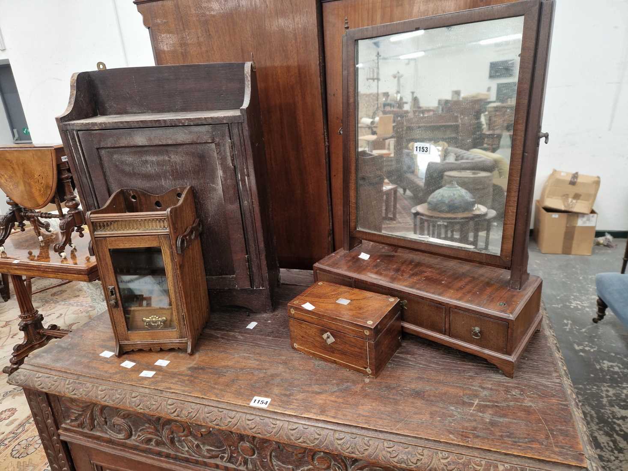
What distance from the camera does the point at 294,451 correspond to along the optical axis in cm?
87

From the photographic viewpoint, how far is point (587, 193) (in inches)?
121

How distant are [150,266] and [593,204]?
133 inches

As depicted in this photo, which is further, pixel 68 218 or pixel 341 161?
pixel 68 218

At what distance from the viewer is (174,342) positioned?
42.1 inches

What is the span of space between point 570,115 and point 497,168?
2851 millimetres

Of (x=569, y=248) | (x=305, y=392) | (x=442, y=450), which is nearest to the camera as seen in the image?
(x=442, y=450)

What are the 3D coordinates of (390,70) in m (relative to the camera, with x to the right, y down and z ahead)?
(0.19, -0.41, 1.01)

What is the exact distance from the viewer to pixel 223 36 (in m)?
1.31

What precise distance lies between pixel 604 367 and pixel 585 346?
17 cm

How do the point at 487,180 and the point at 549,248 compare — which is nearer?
the point at 487,180

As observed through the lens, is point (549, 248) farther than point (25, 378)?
Yes

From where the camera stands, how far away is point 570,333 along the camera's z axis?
2193 millimetres

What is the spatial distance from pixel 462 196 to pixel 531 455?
1.82 ft

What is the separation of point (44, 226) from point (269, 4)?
149cm

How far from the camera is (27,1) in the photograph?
3.21 m

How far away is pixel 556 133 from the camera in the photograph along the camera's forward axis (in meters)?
3.23

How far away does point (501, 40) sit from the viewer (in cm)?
83

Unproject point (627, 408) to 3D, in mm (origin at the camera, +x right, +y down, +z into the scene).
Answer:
(1312, 722, 1701)

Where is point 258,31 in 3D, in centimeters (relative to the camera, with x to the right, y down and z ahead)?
(-18, -64, 128)

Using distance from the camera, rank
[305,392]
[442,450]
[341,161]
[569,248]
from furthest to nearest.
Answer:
[569,248] → [341,161] → [305,392] → [442,450]

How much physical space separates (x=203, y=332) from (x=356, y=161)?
652 mm

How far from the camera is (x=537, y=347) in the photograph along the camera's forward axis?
99 centimetres
